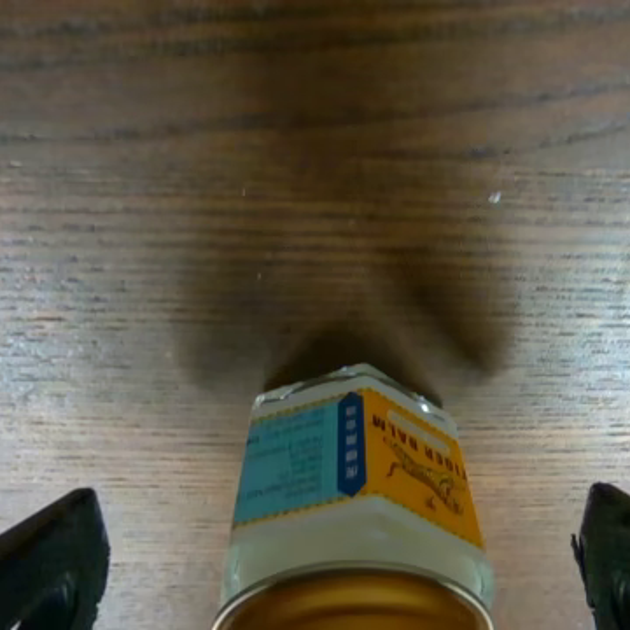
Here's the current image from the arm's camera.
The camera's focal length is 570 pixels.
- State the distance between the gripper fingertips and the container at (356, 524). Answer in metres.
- 0.021 metres
